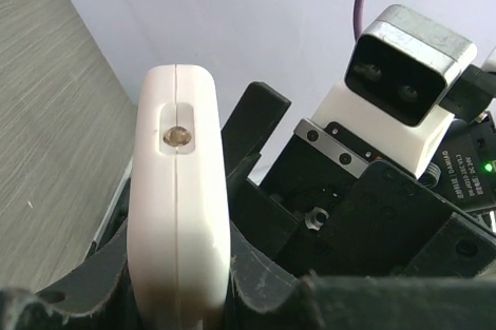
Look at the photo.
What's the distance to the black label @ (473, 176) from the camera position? 9.1 in
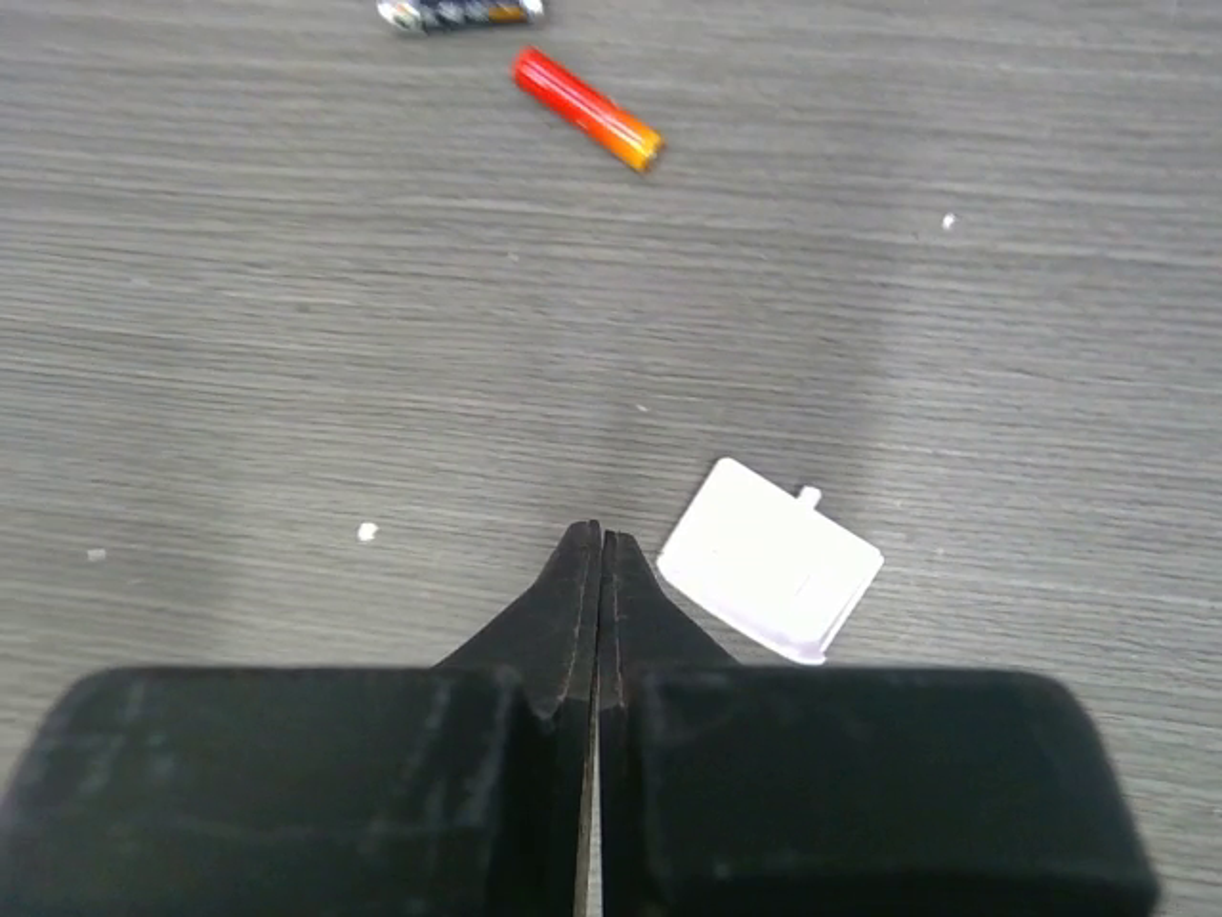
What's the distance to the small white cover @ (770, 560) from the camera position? 7.6 in
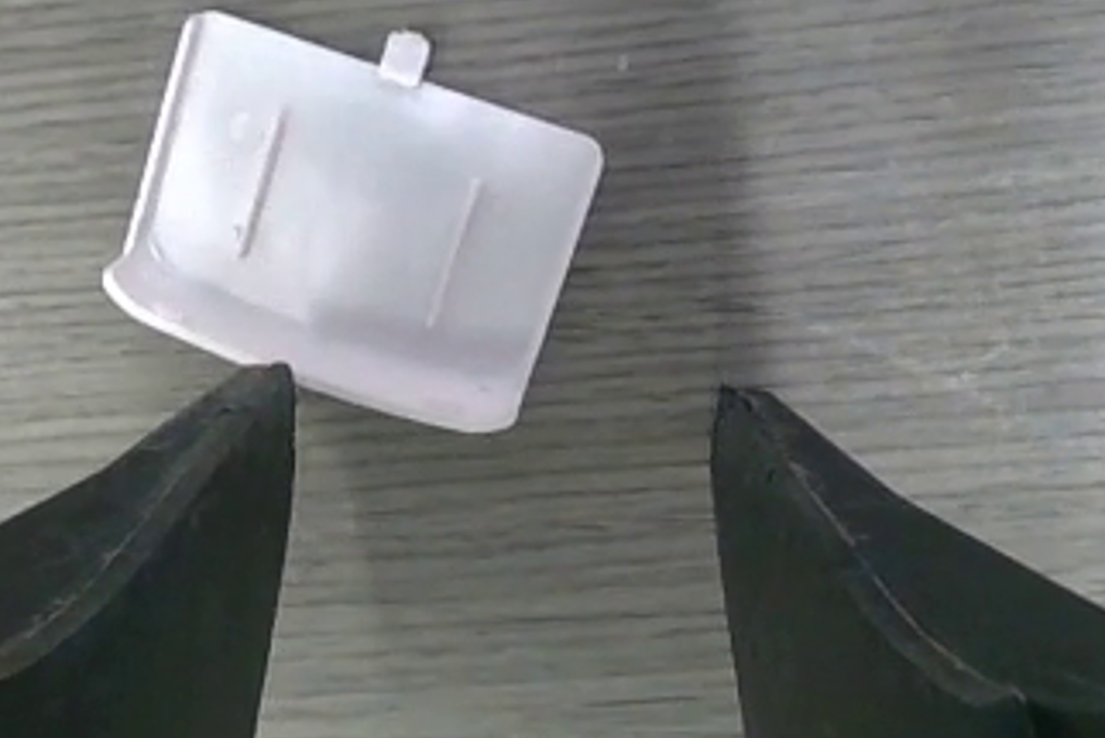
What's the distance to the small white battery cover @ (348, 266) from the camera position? 6.0 in
